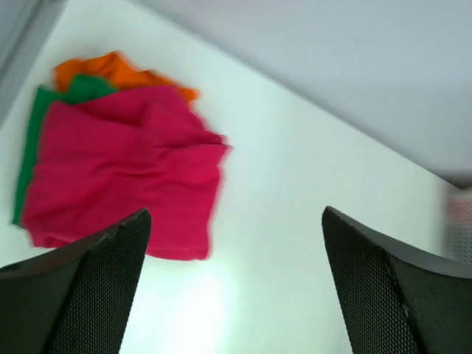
nearest fingertip candidate the orange t-shirt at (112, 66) vs the pink cloth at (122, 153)	the pink cloth
